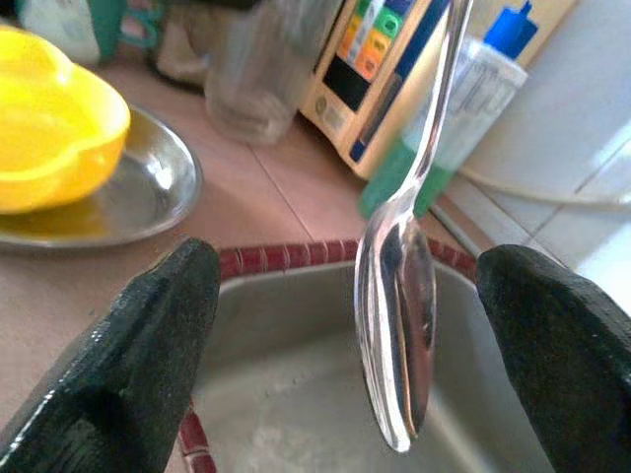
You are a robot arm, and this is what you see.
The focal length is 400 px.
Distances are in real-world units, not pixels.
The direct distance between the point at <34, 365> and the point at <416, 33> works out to 349 mm.
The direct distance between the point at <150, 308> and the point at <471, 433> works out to 438 mm.
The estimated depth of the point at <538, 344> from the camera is 76 mm.
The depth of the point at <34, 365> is 164 mm.
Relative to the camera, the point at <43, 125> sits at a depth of 238 mm.
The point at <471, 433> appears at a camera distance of 408 mm.
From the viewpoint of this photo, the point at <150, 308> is 67 mm away.
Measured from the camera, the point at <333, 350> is 424 mm away.
